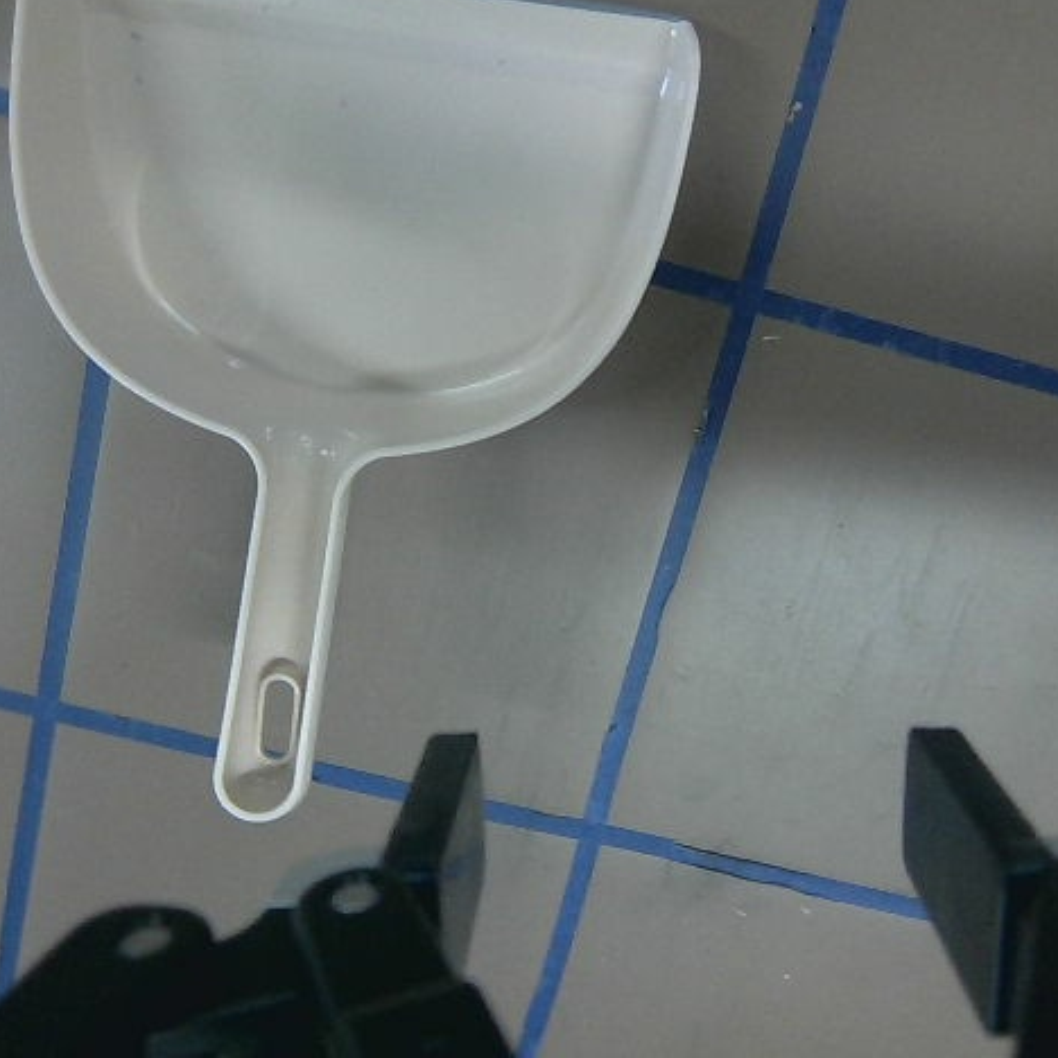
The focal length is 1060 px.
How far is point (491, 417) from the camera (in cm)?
39.0
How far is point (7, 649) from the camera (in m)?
0.43
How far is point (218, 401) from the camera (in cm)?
37.1
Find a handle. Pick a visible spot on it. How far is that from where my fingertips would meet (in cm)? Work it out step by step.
Where the fingertips would meet: pixel (696, 769), depth ≈ 15.9 cm
Handle: pixel (297, 536), depth ≈ 36.1 cm
Ahead = object depth - fingertip depth = 36.1 - 15.9 = 20.2 cm
Right of the fingertips ≈ -12.2 cm
Down from the fingertips ≈ -3.0 cm
Distance = √(ahead² + right² + down²) = √(20.2² + (-12.2)² + (-3.0)²) = 23.8 cm
